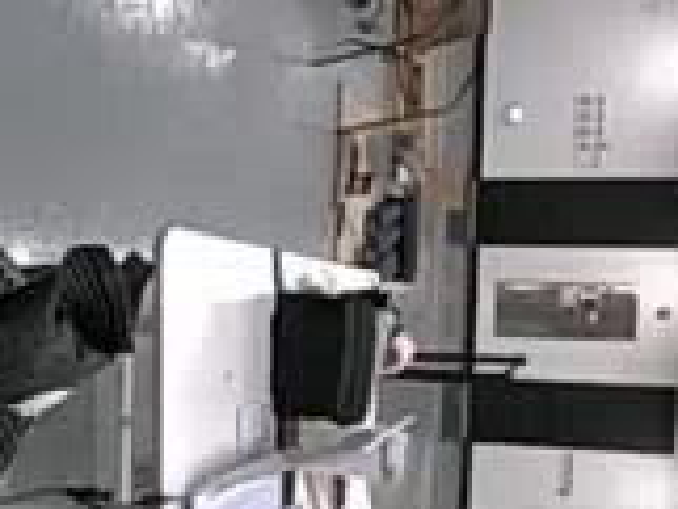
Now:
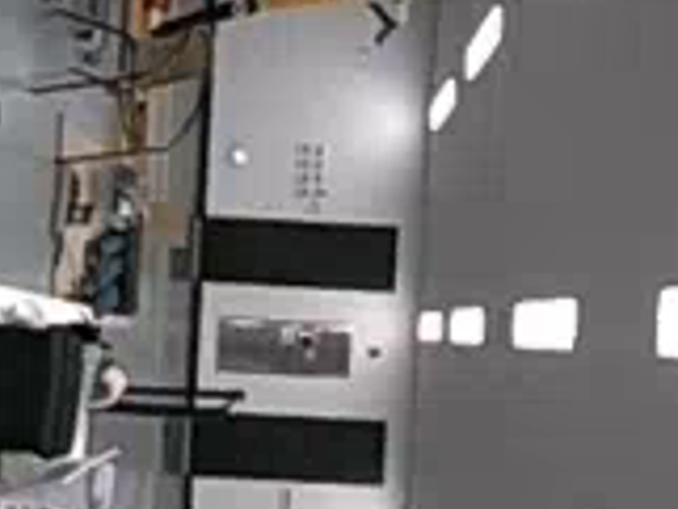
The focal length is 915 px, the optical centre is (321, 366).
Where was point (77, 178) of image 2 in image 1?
[357, 147]
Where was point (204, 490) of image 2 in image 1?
[482, 455]
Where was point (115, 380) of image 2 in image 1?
[404, 346]
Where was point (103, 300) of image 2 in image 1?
[383, 267]
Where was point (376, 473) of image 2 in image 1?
[666, 441]
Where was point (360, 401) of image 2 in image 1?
[647, 365]
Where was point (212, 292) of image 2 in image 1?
[489, 255]
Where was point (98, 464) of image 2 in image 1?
[394, 433]
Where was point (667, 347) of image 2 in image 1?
out of view
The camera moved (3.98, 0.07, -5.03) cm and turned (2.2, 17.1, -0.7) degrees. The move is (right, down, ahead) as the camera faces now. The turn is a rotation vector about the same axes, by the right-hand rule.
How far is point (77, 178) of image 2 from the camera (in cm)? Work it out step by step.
Match in image 1: (357, 147)
Lens distortion: small
Without the rotation = (357, 147) rotated by (-2.2, -17.1, 0.7) degrees = (82, 176)
Disparity in x = 82 - 77 = 5 px, too small to triangulate
Estimated depth: about 484.4 cm
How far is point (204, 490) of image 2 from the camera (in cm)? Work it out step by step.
Match in image 1: (482, 455)
Lens distortion: small
Without the rotation = (482, 455) rotated by (-2.2, -17.1, 0.7) degrees = (205, 490)
Disparity in x = 205 - 204 = 1 px, too small to triangulate
Estimated depth: about 1013.5 cm
